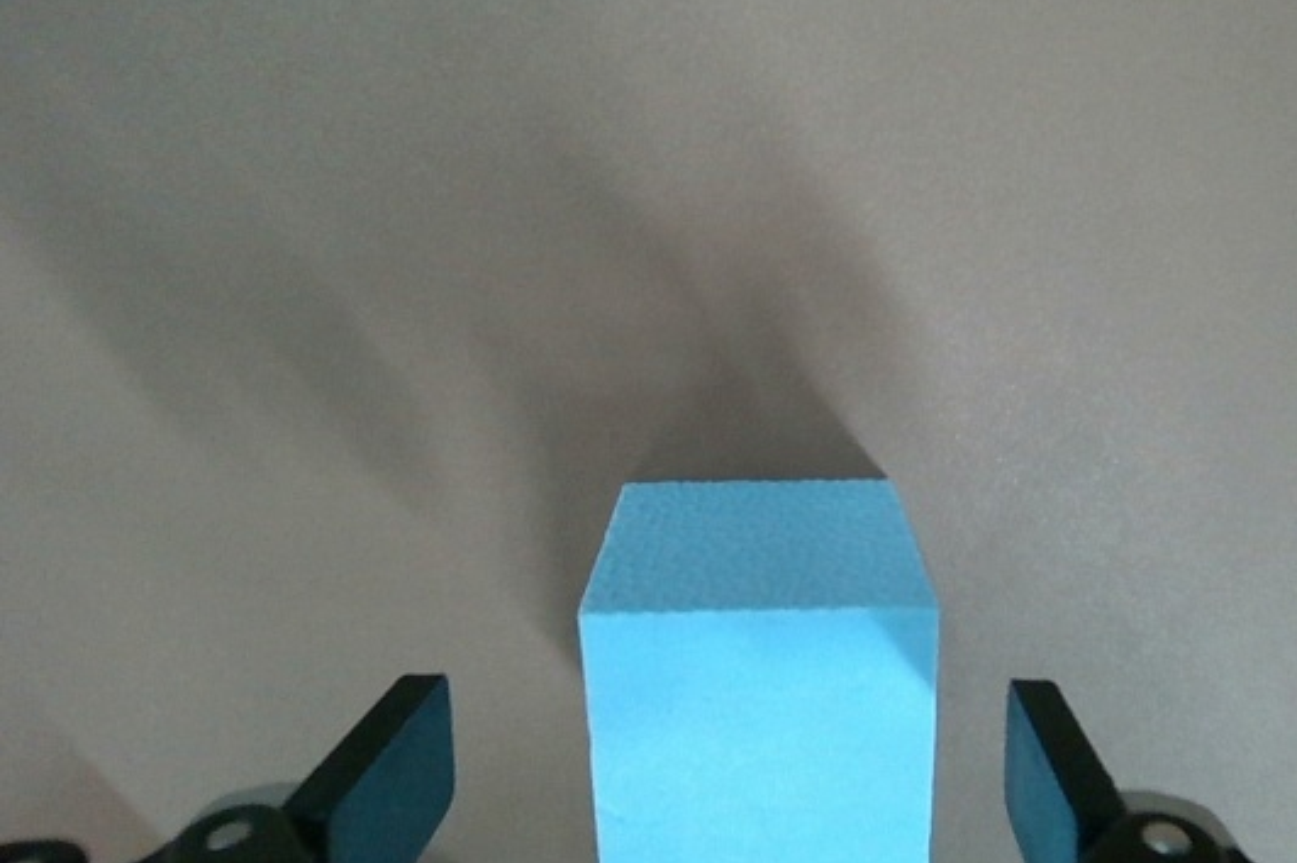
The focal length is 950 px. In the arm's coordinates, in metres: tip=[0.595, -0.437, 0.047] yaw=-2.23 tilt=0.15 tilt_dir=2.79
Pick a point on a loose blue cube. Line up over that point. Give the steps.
Loose blue cube: pixel (761, 696)
Spot straight below the gripper: (728, 733)
Offset right in the picture ≈ 0.006 m
Offset up in the picture ≈ 0.010 m
Picture right, in the arm's axes = (cos(yaw), sin(yaw)) = (cos(-2.23), sin(-2.23)) = (-0.612, -0.790)
Picture up, in the arm's axes = (-sin(yaw), cos(yaw)) = (0.790, -0.612)
Move = offset right × picture right + offset up × picture up = 0.006 × (-0.612, -0.790) + 0.010 × (0.790, -0.612) = (0.004, -0.011) m
Target = tip + move = (0.595, -0.437) + (0.004, -0.011) = (0.599, -0.448) m
Distance to move = √(0.004² + (-0.011)²) = 0.012 m
Already lined up (within 0.02 m)? 0.012 < 0.02, so yes
